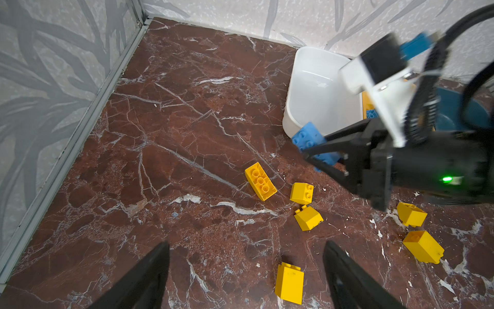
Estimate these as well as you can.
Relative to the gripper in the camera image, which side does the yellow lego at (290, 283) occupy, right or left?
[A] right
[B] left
A
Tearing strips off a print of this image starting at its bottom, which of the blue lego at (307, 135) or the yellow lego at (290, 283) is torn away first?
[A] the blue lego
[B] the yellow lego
B
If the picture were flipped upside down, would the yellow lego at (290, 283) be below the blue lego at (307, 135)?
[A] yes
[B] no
B
